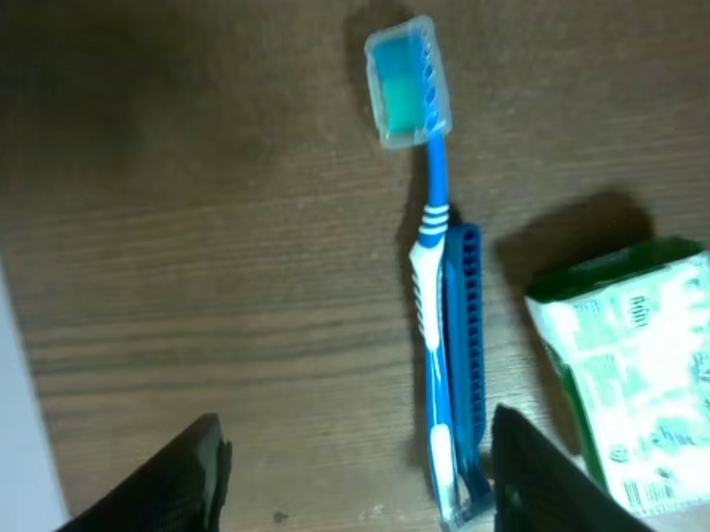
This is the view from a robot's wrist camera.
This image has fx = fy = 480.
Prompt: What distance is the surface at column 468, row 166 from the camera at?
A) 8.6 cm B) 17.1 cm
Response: B

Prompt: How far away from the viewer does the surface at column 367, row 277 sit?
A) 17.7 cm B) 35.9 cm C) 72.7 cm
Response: A

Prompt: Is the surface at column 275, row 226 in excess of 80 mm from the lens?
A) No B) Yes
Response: B

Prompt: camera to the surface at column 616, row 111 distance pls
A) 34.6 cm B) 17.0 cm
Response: B

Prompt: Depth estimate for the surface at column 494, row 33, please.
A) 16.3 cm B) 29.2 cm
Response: A

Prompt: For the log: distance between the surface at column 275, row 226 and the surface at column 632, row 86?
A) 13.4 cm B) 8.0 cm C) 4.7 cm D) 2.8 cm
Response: A

